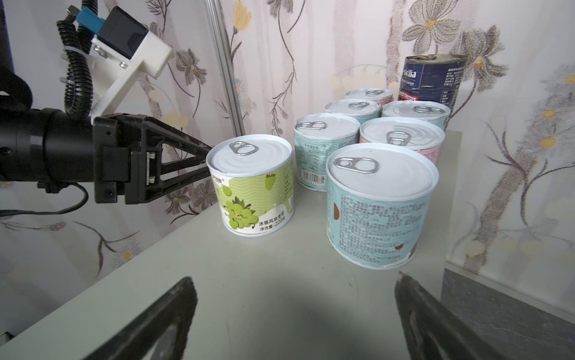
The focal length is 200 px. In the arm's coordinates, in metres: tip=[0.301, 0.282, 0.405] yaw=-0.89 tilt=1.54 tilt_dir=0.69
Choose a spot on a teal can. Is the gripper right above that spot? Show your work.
Teal can: at (326, 131)
Going straight down, the gripper lands at: (300, 342)
Gap right in the image ~ 0.038 m
Gap up in the image ~ 0.150 m
Image right, in the arm's axes = (cos(yaw), sin(yaw)) = (cos(-0.89), sin(-0.89)) = (0.629, -0.777)
Image up, in the arm's axes = (-sin(yaw), cos(yaw)) = (0.777, 0.629)
Move = gap right * image right + gap up * image up = 0.038 * (0.629, -0.777) + 0.150 * (0.777, 0.629) = (0.140, 0.065) m
New position = tip + move = (0.301, 0.282) + (0.140, 0.065) = (0.441, 0.347) m
Length of the move = sqrt(0.140**2 + 0.065**2) = 0.154 m
Lined up (within 0.02 m)? 0.154 >= 0.02, so no
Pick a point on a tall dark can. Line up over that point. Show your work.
Tall dark can: at (432, 74)
Going straight down, the gripper lands at: (300, 342)
Gap right in the image ~ 0.181 m
Gap up in the image ~ 0.222 m
Image right, in the arm's axes = (cos(yaw), sin(yaw)) = (cos(-0.89), sin(-0.89)) = (0.629, -0.777)
Image up, in the arm's axes = (-sin(yaw), cos(yaw)) = (0.777, 0.629)
Move = gap right * image right + gap up * image up = 0.181 * (0.629, -0.777) + 0.222 * (0.777, 0.629) = (0.286, -0.001) m
New position = tip + move = (0.301, 0.282) + (0.286, -0.001) = (0.587, 0.281) m
Length of the move = sqrt(0.286**2 + (-0.001)**2) = 0.286 m
Lined up already (within 0.02 m)? 0.286 >= 0.02, so no
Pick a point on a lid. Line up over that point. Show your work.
Lid: at (382, 171)
Going straight down, the gripper lands at: (300, 342)
Gap right in the image ~ 0.066 m
Gap up in the image ~ 0.071 m
Image right, in the arm's axes = (cos(yaw), sin(yaw)) = (cos(-0.89), sin(-0.89)) = (0.629, -0.777)
Image up, in the arm's axes = (-sin(yaw), cos(yaw)) = (0.777, 0.629)
Move = gap right * image right + gap up * image up = 0.066 * (0.629, -0.777) + 0.071 * (0.777, 0.629) = (0.097, -0.007) m
New position = tip + move = (0.301, 0.282) + (0.097, -0.007) = (0.398, 0.275) m
Length of the move = sqrt(0.097**2 + (-0.007)**2) = 0.097 m
Lined up already (within 0.02 m)? 0.097 >= 0.02, so no
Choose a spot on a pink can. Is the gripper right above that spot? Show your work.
Pink can: at (416, 134)
Going straight down, the gripper lands at: (300, 342)
Gap right in the image ~ 0.120 m
Gap up in the image ~ 0.128 m
Image right, in the arm's axes = (cos(yaw), sin(yaw)) = (cos(-0.89), sin(-0.89)) = (0.629, -0.777)
Image up, in the arm's axes = (-sin(yaw), cos(yaw)) = (0.777, 0.629)
Move = gap right * image right + gap up * image up = 0.120 * (0.629, -0.777) + 0.128 * (0.777, 0.629) = (0.175, -0.013) m
New position = tip + move = (0.301, 0.282) + (0.175, -0.013) = (0.476, 0.269) m
Length of the move = sqrt(0.175**2 + (-0.013)**2) = 0.175 m
Lined up (within 0.02 m)? 0.175 >= 0.02, so no
